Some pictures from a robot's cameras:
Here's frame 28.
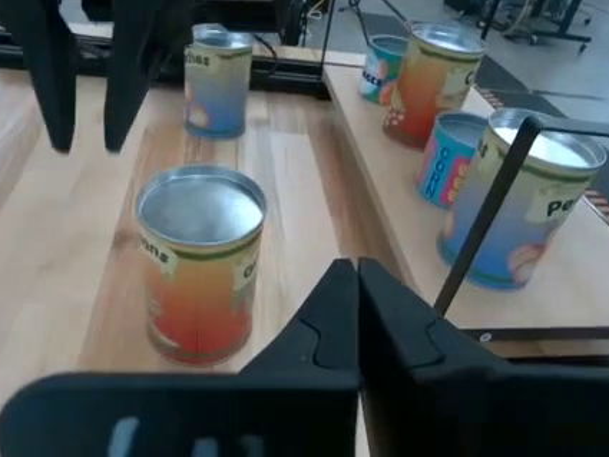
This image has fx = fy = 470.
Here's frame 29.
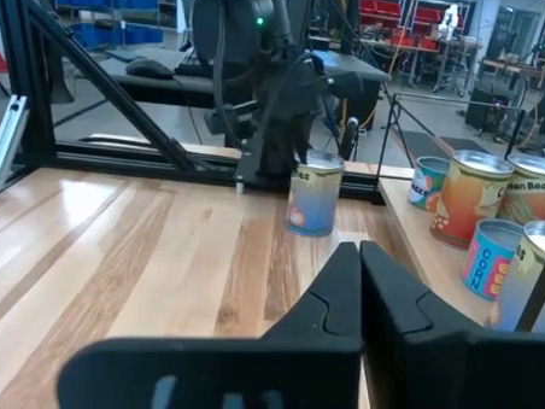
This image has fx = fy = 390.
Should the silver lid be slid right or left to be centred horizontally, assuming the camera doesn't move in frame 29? left
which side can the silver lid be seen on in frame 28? left
